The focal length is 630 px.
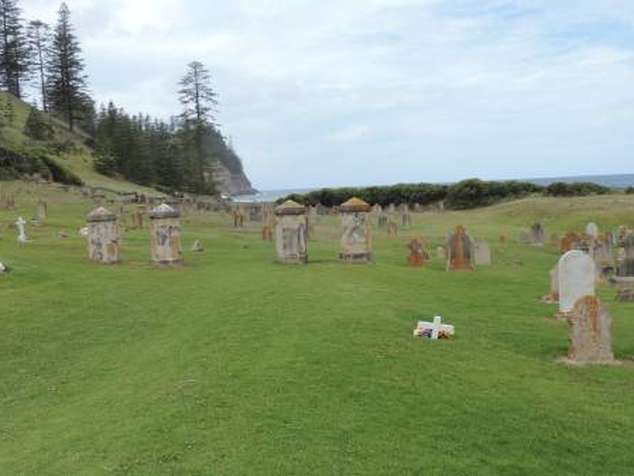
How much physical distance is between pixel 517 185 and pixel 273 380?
5026 cm

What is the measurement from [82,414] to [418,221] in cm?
3579

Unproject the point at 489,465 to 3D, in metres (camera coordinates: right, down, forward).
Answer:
(1.63, 2.16, 6.09)

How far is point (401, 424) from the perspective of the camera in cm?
677

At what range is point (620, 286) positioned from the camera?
17.4 m

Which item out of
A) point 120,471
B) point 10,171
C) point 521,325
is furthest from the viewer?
point 10,171

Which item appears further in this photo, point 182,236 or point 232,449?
point 182,236

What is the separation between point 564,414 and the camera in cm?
736

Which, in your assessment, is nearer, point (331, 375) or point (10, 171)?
point (331, 375)

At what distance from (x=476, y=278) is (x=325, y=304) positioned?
23.5 ft

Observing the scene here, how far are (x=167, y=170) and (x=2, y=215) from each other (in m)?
45.2

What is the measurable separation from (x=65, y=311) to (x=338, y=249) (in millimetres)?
13140

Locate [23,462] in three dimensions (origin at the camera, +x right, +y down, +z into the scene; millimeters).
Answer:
(-3083, 2359, 6432)

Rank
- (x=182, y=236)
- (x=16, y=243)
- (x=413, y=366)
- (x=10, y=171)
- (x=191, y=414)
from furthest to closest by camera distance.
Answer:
(x=10, y=171)
(x=182, y=236)
(x=16, y=243)
(x=413, y=366)
(x=191, y=414)

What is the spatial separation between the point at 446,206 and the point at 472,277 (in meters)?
39.1

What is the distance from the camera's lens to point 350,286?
1508 centimetres

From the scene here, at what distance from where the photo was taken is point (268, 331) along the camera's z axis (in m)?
10.5

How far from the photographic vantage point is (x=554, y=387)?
8.35m

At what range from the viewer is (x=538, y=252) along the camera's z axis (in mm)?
25891

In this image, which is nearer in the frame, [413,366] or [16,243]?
[413,366]

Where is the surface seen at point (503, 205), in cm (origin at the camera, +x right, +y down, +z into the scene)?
(1406, -246, 4849)

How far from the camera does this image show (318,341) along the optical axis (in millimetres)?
9502

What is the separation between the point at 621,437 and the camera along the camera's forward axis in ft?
22.5
